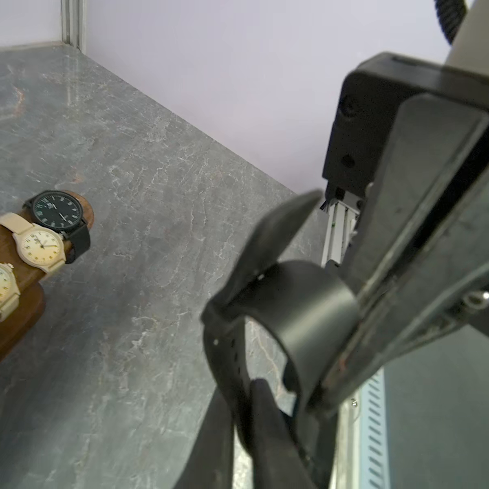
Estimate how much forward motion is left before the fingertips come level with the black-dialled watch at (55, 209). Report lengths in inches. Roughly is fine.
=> About 7 inches, forward only.
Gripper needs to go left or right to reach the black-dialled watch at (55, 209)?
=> It's left for the black-dialled watch at (55, 209).
